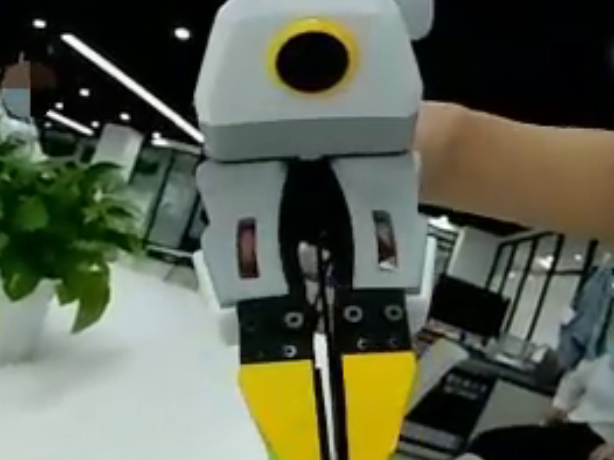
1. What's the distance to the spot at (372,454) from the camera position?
about 113 mm
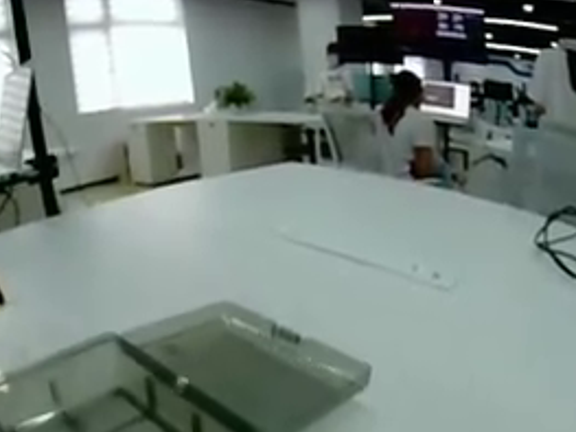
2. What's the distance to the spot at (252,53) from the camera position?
about 6561 mm
